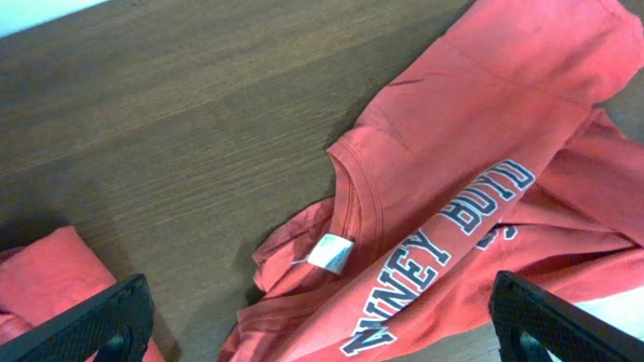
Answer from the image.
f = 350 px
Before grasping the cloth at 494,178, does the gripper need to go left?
no
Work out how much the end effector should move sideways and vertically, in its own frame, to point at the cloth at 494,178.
right: 15.4cm, down: 7.6cm
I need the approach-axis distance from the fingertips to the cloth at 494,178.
20.9cm
